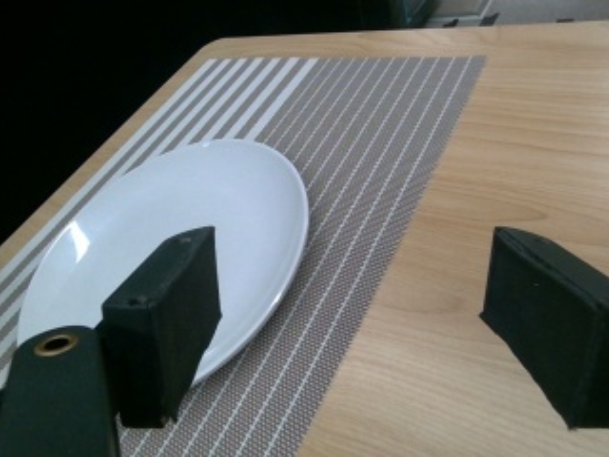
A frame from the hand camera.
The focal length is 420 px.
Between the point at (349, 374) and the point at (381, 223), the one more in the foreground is the point at (349, 374).
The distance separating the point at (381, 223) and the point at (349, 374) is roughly 8.9 cm.
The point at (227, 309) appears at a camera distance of 23.4 cm.
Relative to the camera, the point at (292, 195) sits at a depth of 26.0 cm.
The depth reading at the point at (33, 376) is 5.8 cm.
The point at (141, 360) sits 6.9 cm from the camera.
